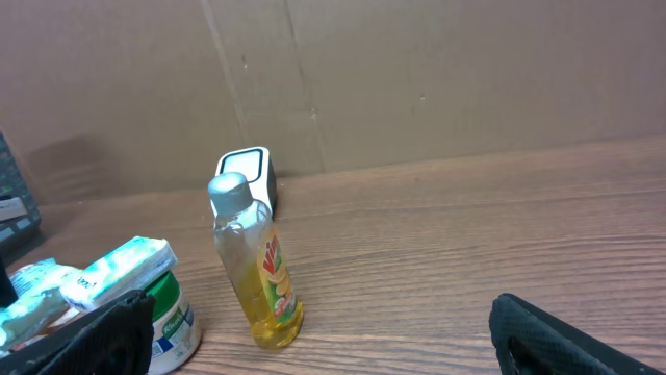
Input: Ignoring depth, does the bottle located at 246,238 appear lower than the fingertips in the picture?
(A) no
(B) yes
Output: (A) no
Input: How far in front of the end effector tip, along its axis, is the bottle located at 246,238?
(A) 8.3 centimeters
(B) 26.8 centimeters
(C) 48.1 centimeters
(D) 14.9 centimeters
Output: (D) 14.9 centimeters
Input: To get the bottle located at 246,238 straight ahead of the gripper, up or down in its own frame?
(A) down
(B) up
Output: (A) down
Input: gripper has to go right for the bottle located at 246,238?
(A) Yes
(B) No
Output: (B) No
